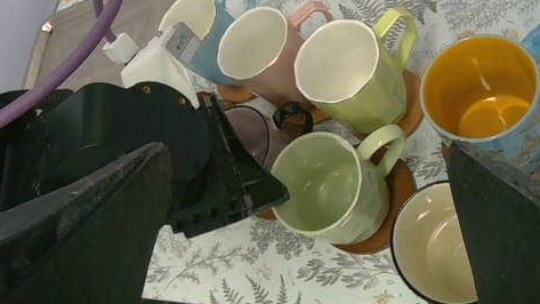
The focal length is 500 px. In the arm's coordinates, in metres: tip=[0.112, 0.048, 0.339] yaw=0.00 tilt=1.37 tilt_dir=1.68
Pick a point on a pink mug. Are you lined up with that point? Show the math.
Pink mug: pixel (260, 45)
Going straight down, the gripper lands at: (499, 272)
Gap right in the image ≈ -0.182 m
Gap up in the image ≈ 0.219 m
Image right, in the arm's axes = (cos(yaw), sin(yaw)) = (cos(0.00), sin(0.00)) = (1.000, 0.000)
Image up, in the arm's axes = (-sin(yaw), cos(yaw)) = (0.000, 1.000)
Move = gap right × image right + gap up × image up = -0.182 × (1.000, 0.000) + 0.219 × (0.000, 1.000) = (-0.182, 0.219) m
Goal = tip + move = (0.112, 0.048) + (-0.182, 0.219) = (-0.070, 0.267) m
Distance to move = √((-0.182)² + 0.219²) = 0.285 m
Lined up (within 0.02 m)? 0.285 ≥ 0.02, so no
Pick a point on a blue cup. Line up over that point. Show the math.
Blue cup: pixel (485, 89)
Going straight down, the gripper lands at: (499, 272)
Gap right in the image ≈ 0.019 m (measured parallel to the ground, though from here the point appears left of the landing spot)
Gap up in the image ≈ 0.148 m
Image right, in the arm's axes = (cos(yaw), sin(yaw)) = (cos(0.00), sin(0.00)) = (1.000, 0.000)
Image up, in the arm's axes = (-sin(yaw), cos(yaw)) = (0.000, 1.000)
Move = gap right × image right + gap up × image up = 0.019 × (1.000, 0.000) + 0.148 × (0.000, 1.000) = (0.019, 0.148) m
Goal = tip + move = (0.112, 0.048) + (0.019, 0.148) = (0.131, 0.196) m
Distance to move = √(0.019² + 0.148²) = 0.149 m
Lined up before moving (within 0.02 m)? 0.149 ≥ 0.02, so no
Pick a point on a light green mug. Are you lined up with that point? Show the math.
Light green mug: pixel (331, 205)
Going straight down, the gripper lands at: (499, 272)
Gap right in the image ≈ -0.133 m
Gap up in the image ≈ 0.061 m
Image right, in the arm's axes = (cos(yaw), sin(yaw)) = (cos(0.00), sin(0.00)) = (1.000, 0.000)
Image up, in the arm's axes = (-sin(yaw), cos(yaw)) = (0.000, 1.000)
Move = gap right × image right + gap up × image up = -0.133 × (1.000, 0.000) + 0.061 × (0.000, 1.000) = (-0.133, 0.061) m
Goal = tip + move = (0.112, 0.048) + (-0.133, 0.061) = (-0.021, 0.109) m
Distance to move = √((-0.133)² + 0.061²) = 0.146 m
Lined up (within 0.02 m)? 0.146 ≥ 0.02, so no
